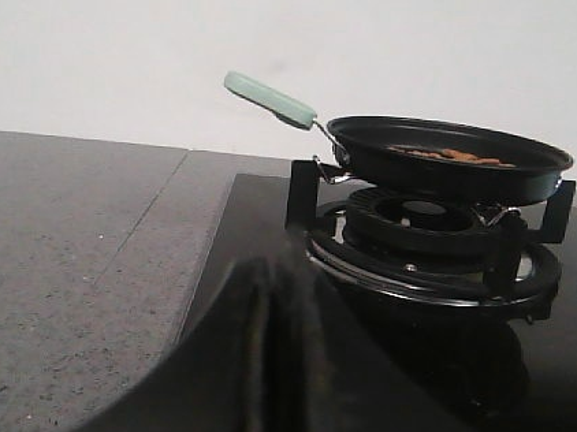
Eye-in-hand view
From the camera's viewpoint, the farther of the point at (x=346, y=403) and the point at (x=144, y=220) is the point at (x=144, y=220).
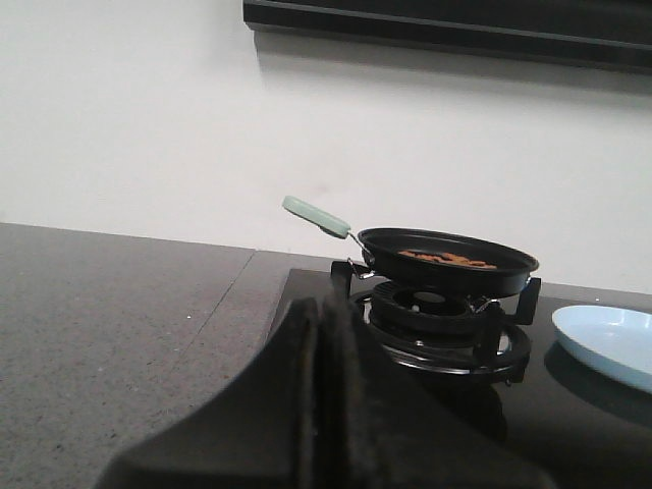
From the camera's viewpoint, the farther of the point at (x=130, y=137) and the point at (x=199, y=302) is the point at (x=130, y=137).
